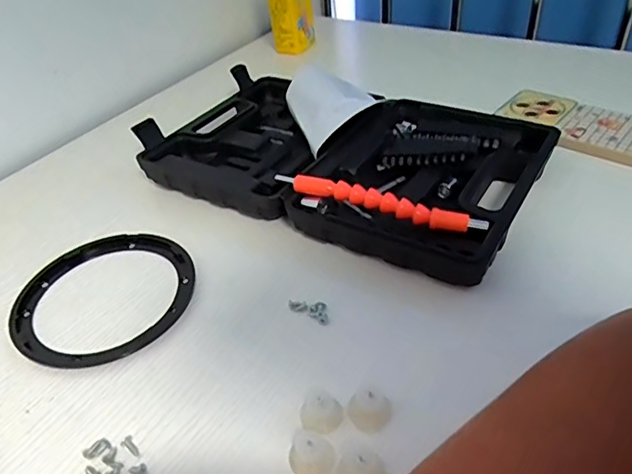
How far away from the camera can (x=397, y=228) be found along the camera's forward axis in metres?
0.408

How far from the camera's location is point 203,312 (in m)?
0.385

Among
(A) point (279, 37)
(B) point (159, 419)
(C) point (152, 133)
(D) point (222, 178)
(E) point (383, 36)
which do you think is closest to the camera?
(B) point (159, 419)

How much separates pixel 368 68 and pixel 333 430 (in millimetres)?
852

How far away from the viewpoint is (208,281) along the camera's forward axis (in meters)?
0.412

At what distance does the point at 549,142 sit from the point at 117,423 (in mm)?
432

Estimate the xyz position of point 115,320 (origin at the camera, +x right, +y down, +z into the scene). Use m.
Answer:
(-0.145, 0.061, 0.387)

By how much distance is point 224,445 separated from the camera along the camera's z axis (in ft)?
0.982

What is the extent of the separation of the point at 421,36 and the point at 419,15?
0.496ft

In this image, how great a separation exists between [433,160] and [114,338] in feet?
0.970

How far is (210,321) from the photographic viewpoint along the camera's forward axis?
1.232 feet

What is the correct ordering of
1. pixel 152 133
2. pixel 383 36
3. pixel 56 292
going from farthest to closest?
pixel 383 36
pixel 152 133
pixel 56 292

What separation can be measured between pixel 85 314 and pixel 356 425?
0.717 feet

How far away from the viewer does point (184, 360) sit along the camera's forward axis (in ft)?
1.154

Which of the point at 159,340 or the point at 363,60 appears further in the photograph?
the point at 363,60

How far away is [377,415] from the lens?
303 mm

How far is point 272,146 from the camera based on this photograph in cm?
53.6

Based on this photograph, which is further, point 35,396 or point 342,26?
point 342,26

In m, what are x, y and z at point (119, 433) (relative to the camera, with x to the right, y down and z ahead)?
(-0.115, 0.116, 0.313)

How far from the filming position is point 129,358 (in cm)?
36.1

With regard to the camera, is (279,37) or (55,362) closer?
(55,362)

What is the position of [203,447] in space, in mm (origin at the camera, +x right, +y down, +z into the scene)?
(-63, 119, 300)

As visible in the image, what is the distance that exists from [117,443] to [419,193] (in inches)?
12.31
